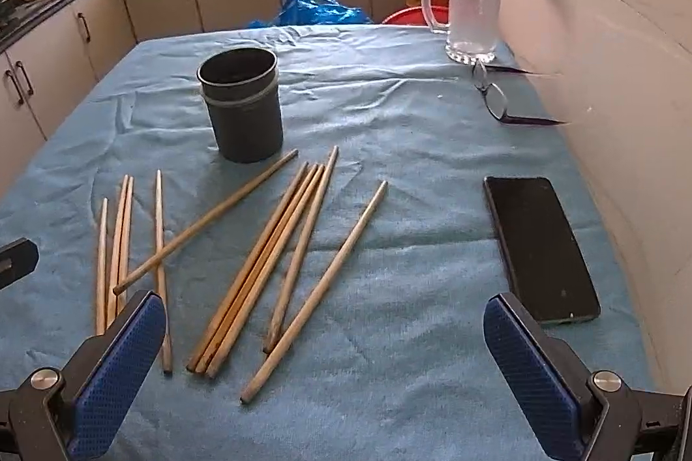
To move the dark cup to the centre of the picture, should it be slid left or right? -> Right.
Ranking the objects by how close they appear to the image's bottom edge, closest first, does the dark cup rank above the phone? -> No.
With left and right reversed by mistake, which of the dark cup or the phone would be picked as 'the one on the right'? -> The dark cup.
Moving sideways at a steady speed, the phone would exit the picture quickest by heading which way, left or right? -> Right.
